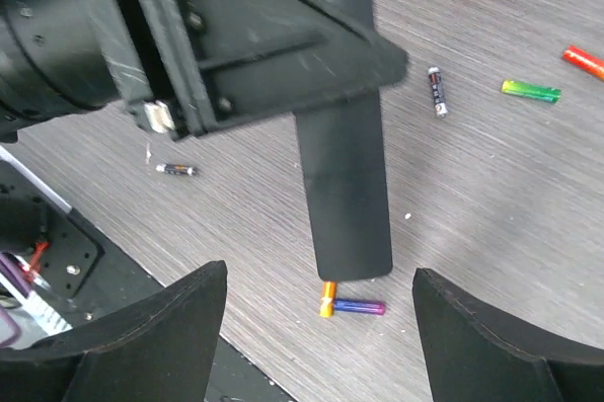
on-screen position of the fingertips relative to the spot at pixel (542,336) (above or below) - above
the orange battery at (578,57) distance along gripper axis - 21.4 cm
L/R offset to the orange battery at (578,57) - right: 19.7 cm
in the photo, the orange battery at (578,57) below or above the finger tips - above
